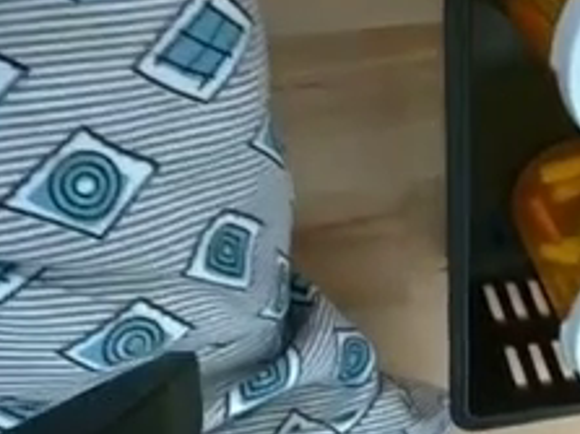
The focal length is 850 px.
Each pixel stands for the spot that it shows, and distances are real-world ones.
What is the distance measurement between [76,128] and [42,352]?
0.04 metres

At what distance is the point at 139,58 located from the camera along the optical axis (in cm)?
13.3

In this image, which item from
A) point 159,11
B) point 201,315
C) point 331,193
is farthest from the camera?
point 331,193

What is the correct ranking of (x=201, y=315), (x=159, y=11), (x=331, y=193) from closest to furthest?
(x=159, y=11) → (x=201, y=315) → (x=331, y=193)

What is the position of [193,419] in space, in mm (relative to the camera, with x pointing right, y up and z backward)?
(-12, -25, -106)

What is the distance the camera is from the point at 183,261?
0.15 meters

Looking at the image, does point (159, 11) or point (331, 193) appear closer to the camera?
point (159, 11)

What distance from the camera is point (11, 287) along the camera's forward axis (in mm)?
139

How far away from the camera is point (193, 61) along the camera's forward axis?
0.456 feet

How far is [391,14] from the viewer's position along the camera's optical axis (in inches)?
8.21

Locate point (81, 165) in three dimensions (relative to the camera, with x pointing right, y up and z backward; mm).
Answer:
(-31, 8, -135)

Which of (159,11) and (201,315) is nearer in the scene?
(159,11)

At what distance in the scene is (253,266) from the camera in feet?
0.54

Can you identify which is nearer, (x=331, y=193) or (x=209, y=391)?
(x=209, y=391)

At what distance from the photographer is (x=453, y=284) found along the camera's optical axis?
196 millimetres

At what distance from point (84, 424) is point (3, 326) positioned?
63mm

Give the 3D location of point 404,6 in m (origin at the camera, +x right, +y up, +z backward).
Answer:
(0.029, 0.052, -0.208)

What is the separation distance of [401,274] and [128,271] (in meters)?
0.12

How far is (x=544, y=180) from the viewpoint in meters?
0.23

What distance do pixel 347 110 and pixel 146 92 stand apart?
0.09m

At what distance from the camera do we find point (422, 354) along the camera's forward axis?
26.7 cm
